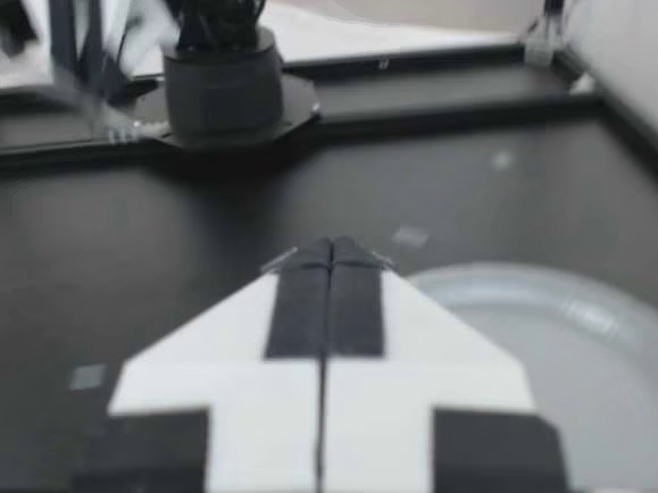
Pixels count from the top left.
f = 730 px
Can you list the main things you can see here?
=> black and white gripper, pale round dish, dark tabletop, black cylindrical base, black frame bars
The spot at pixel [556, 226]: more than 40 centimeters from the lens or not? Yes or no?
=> yes
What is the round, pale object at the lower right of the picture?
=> It looks like a plate or shallow dish.
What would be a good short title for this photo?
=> Gripper above a dark tabletop
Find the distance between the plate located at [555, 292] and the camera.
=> I'd estimate 55.6 centimeters.
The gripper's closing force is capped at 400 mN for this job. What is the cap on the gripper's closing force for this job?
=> The closing force is capped at 400 mN.
